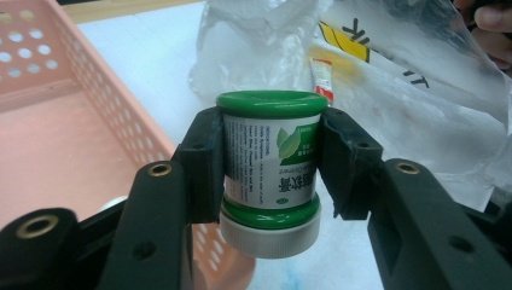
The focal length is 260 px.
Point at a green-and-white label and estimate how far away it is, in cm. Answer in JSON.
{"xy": [271, 145], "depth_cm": 8.9}
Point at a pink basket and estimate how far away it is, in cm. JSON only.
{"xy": [80, 134], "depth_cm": 23.6}
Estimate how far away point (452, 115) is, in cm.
36.2
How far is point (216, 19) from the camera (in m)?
0.34
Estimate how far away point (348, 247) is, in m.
0.22
